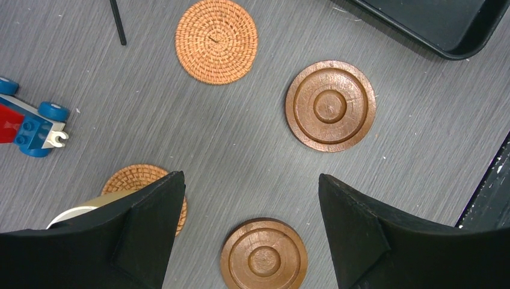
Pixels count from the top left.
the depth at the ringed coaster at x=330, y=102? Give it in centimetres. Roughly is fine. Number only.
31
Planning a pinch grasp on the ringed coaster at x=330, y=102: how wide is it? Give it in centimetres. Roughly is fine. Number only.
11
